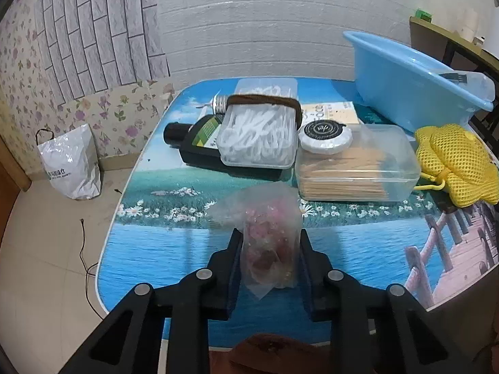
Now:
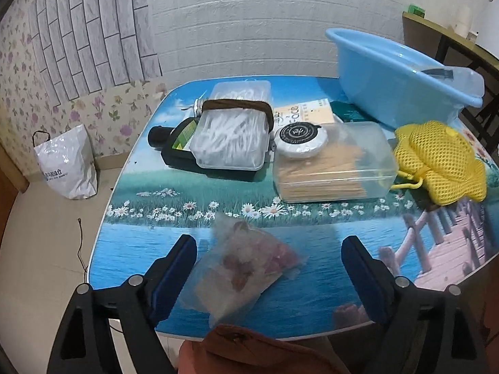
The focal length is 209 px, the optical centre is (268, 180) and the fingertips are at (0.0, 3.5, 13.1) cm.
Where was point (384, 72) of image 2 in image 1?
[403, 74]
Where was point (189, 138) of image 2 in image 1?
[210, 135]
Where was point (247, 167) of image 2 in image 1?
[277, 165]
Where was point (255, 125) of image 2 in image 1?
[284, 121]
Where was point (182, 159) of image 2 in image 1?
[203, 156]
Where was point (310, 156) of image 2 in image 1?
[335, 153]
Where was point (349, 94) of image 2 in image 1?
[366, 96]
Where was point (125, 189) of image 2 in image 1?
[138, 188]
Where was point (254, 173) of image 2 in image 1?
[280, 171]
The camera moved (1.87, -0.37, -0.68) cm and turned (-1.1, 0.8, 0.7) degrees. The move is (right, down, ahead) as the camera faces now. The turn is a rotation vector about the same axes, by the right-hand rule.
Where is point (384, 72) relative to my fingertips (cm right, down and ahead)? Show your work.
Match in image 1: (403, 74)
Lens distortion: too large to triangulate
Estimated depth ≈ 17.1 cm
Right of the camera ≈ 12.2 cm
Down from the camera ≈ -11.4 cm
Offset = (right, down, depth) - fingertips = (12.2, -11.4, 17.1) - (0.0, 3.5, 13.1) = (12.2, -14.9, 4.0) cm
Would closing now pinch that exact spot? no
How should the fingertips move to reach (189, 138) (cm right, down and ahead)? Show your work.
Match in image 1: (210, 135)
Lens distortion: too large to triangulate
Estimated depth ≈ 17.7 cm
Right of the camera ≈ -7.2 cm
Down from the camera ≈ -3.8 cm
Offset = (right, down, depth) - fingertips = (-7.2, -3.8, 17.7) - (0.0, 3.5, 13.1) = (-7.2, -7.3, 4.6) cm
Would closing now pinch that exact spot? no
